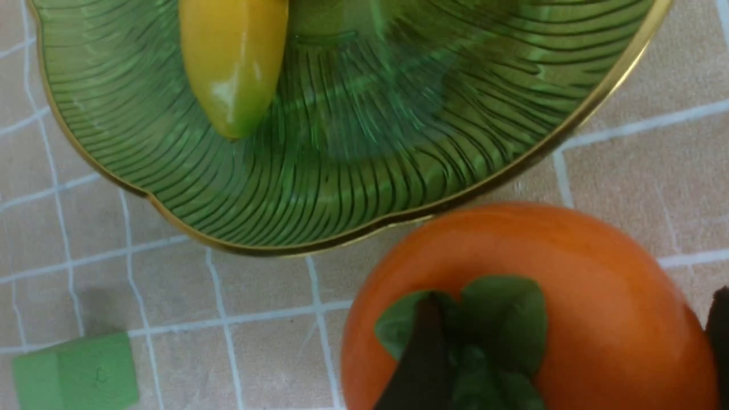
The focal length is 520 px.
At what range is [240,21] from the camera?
16.1cm

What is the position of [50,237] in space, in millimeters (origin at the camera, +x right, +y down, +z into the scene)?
(-170, 12, 271)

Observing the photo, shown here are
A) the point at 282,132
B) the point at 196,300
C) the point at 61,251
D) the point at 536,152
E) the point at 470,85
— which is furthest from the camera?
the point at 61,251

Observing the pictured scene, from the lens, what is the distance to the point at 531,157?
130mm

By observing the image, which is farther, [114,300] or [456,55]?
[114,300]

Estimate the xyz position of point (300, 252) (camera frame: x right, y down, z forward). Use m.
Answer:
(-0.022, 0.012, 0.155)

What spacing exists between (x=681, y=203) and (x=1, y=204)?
12.92 inches

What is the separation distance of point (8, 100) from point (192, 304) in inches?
6.54

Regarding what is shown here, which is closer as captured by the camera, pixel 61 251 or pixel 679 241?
pixel 679 241

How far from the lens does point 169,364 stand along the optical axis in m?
0.237

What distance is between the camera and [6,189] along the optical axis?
28.7cm

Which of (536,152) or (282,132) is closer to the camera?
(536,152)

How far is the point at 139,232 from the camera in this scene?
0.792ft

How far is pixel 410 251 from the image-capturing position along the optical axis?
0.378ft

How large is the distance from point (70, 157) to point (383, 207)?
19.1 centimetres

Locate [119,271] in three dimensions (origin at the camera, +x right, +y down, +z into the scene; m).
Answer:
(-0.122, 0.027, 0.249)

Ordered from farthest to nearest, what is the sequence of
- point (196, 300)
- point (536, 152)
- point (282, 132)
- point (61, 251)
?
point (61, 251) > point (196, 300) > point (282, 132) > point (536, 152)

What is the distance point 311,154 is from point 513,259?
0.107 m

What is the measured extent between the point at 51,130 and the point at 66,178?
27 millimetres

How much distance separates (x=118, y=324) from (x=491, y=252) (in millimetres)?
216

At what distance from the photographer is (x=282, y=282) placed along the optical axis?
0.677 ft

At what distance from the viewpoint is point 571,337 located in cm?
8.7

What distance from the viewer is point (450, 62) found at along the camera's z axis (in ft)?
0.544
